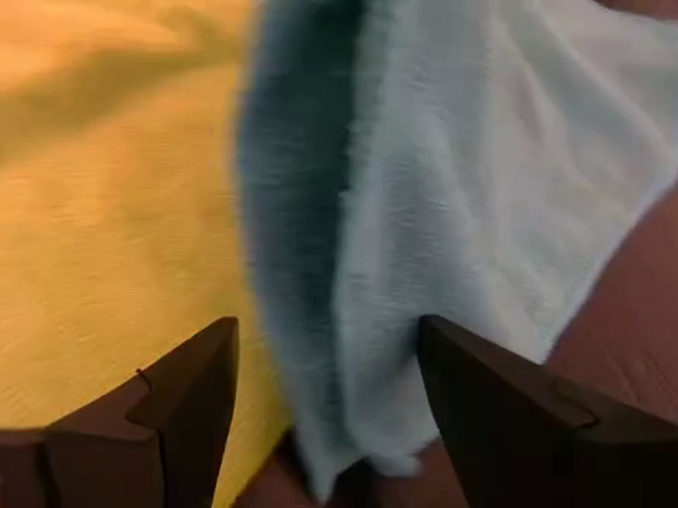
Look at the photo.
Is a right pan the correct fix for the turquoise blue cloth seen at [581, 91] being off-centre?
Answer:
yes
Should the camera pan right to bring the turquoise blue cloth seen at [581, 91] to the centre of the shot?
Answer:
yes
